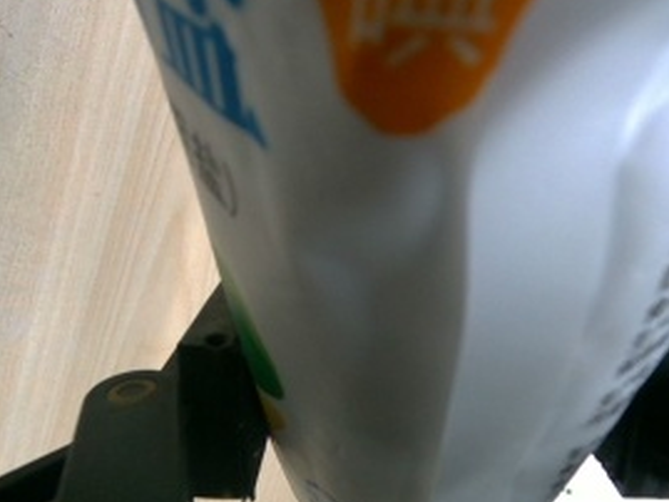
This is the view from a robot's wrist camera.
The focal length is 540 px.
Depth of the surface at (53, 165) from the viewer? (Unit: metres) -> 0.168 metres
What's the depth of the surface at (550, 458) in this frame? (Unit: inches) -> 2.6 inches
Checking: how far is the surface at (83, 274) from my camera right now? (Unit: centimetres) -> 18.9 centimetres
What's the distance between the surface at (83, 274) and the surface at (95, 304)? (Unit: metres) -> 0.014 metres
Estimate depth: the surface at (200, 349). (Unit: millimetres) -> 79 millimetres
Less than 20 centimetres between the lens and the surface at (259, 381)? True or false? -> True
